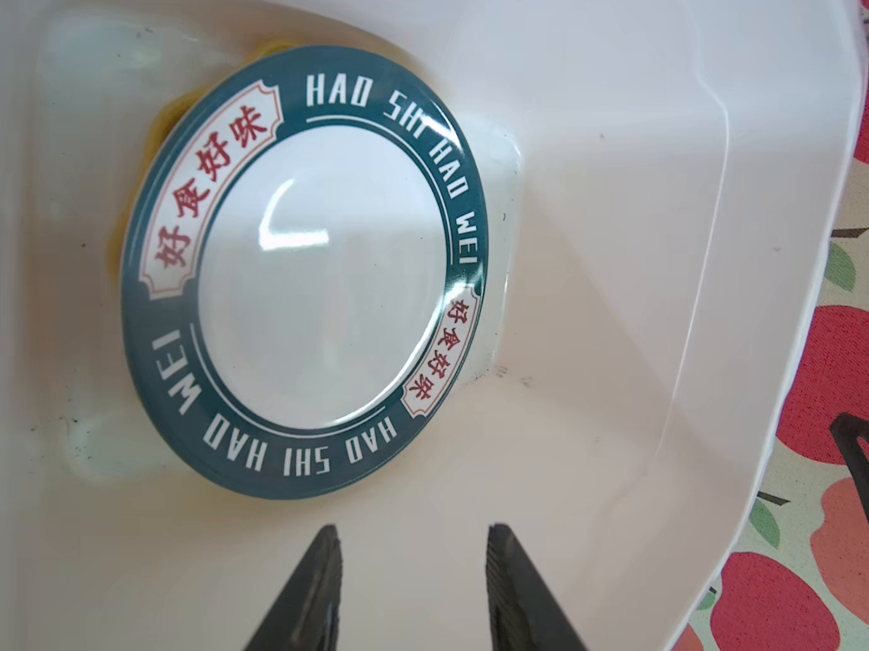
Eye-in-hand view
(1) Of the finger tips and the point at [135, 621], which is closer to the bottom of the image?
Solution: The point at [135, 621]
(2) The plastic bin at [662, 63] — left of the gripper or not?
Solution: No
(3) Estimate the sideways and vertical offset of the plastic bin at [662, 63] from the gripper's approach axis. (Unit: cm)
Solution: 11.2 centimetres to the right, 9.2 centimetres up
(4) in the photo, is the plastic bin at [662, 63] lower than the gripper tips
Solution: No
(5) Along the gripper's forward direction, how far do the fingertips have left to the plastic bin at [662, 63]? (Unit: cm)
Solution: About 15.6 centimetres
